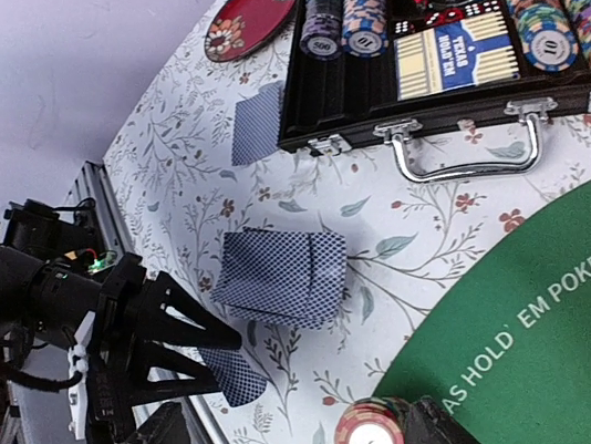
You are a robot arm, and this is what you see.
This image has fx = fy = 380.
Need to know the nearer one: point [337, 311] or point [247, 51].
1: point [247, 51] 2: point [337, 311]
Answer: 2: point [337, 311]
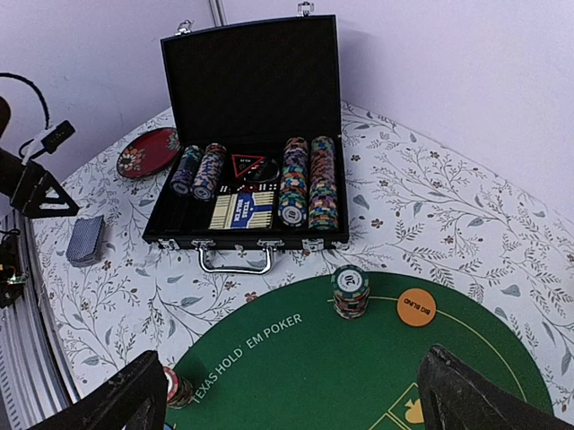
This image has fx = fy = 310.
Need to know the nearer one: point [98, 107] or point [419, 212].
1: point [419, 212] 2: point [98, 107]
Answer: 1: point [419, 212]
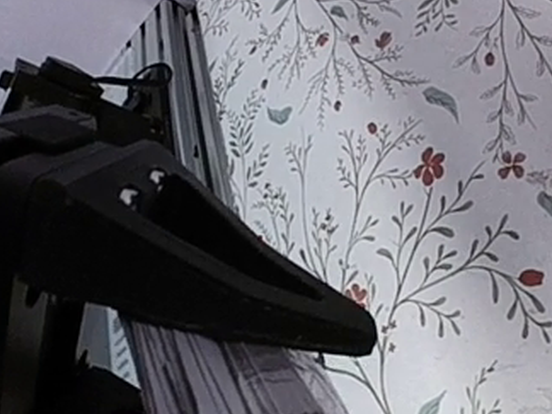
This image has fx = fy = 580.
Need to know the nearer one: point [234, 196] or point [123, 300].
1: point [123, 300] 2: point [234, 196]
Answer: 1: point [123, 300]
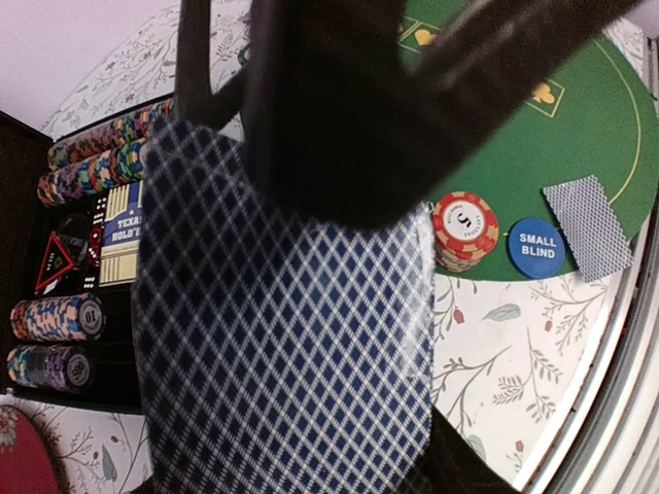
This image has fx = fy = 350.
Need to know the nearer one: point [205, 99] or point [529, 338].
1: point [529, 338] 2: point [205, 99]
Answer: 2: point [205, 99]
